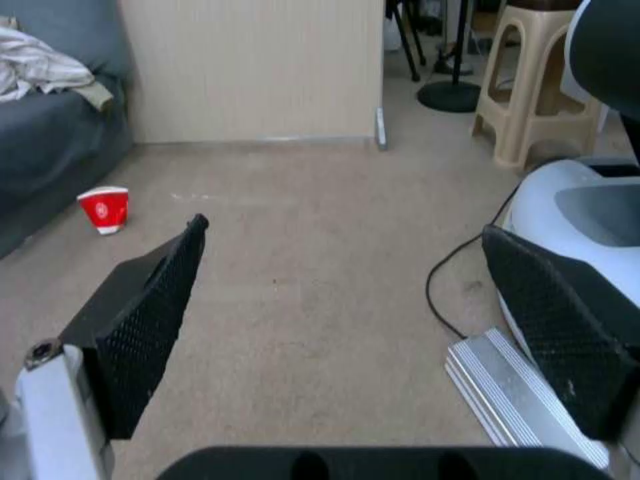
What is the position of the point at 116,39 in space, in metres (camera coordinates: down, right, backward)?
(-0.629, -0.837, -1.315)

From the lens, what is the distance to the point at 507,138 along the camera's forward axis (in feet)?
3.956

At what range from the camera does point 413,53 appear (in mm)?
2555

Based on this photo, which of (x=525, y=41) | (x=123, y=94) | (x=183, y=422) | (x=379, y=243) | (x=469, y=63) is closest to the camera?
(x=183, y=422)

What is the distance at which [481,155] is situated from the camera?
4.392ft

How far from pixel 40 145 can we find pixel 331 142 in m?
1.056

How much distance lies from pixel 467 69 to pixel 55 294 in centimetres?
230.4

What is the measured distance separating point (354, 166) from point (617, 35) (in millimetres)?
910

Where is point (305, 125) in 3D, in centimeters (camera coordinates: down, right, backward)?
(-40.4, -7.1, -148.5)

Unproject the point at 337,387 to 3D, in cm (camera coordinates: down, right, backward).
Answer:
(21.4, 3.2, -64.4)

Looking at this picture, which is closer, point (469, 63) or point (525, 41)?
point (525, 41)

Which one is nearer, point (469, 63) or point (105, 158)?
point (105, 158)

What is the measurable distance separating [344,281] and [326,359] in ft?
0.667

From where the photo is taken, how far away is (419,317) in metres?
0.761

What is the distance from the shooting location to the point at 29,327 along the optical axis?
788mm

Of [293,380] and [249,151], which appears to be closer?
[293,380]

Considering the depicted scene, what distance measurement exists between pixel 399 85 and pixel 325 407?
1822 millimetres

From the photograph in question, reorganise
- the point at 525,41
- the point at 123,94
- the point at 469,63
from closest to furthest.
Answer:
the point at 525,41 < the point at 123,94 < the point at 469,63

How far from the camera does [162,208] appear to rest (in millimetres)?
1159

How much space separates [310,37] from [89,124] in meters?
0.891

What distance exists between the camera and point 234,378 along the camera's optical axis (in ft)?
2.193

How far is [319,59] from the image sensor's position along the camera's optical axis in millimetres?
1366

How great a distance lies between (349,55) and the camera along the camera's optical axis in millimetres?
1351
